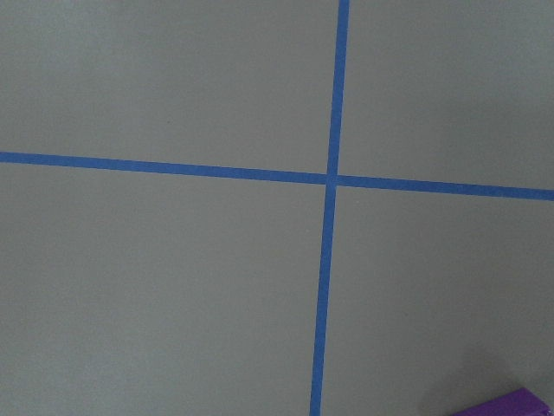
Prompt: Check whether the distance from the camera to the spot at pixel 160,147 is below 22cm.
Response: Nope.

Prompt: Distance of the spot at pixel 462,30 from the lens?
Response: Around 37.1cm.

Prompt: How far does the camera sit from the spot at pixel 9,45?
Response: Looks like 38.2cm.

Prompt: Range to the spot at pixel 434,62?
Response: The camera is 37.2cm from the spot at pixel 434,62.

Prompt: In this picture, how far from the camera is the spot at pixel 131,69?
Response: The depth is 37.9cm.

